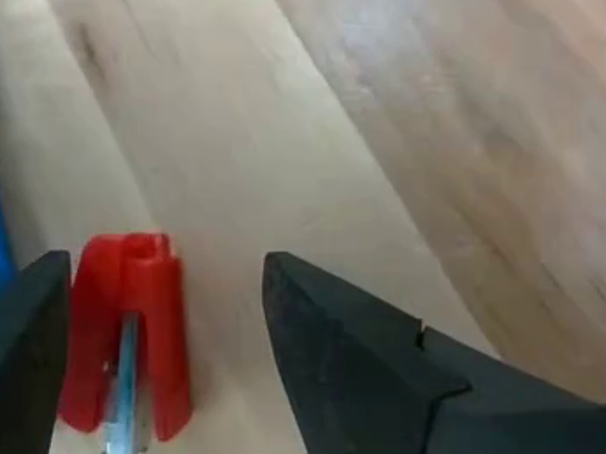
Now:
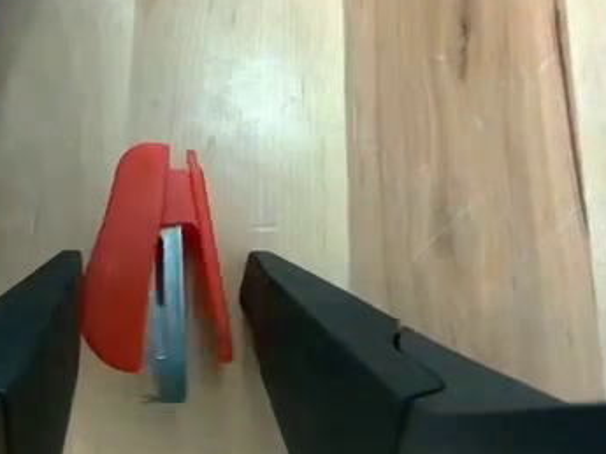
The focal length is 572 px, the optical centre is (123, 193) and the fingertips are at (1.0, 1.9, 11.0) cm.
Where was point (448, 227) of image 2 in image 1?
[492, 121]
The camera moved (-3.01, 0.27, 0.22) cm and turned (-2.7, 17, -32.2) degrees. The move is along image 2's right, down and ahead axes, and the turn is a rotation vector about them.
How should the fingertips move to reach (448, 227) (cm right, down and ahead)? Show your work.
Match in image 1: (492, 121)
Lens distortion: small
Without the rotation = (492, 121) rotated by (2.7, -17, 32.2) degrees = (283, 244)
Disparity in x = 283 − 448 = -165 px
Pixels from centre = 283 − 123 = 160 px
Depth = (focal length × move right − pixels from centre × move ahead) ÷ disparity = (572 × (-3.01) − 160 × 0.22) ÷ (-165) = (-1721.72 − 35.2) ÷ (-165) = -1756.92 ÷ (-165) = 10.6 cm
Right of the camera = (x − centre x) × depth ÷ focal length = (448 − 123) × 10.6 ÷ 572 = 6.0 cm
Down from the camera = (y − centre y) × depth ÷ focal length = (227 − 193) × 10.6 ÷ 572 = 0.6 cm
Offset = (right, down, depth) − fingertips = (6.0, 0.6, 10.6) − (1.0, 1.9, 11.0) = (5.0, -1.3, -0.4) cm
Between the fingers? no
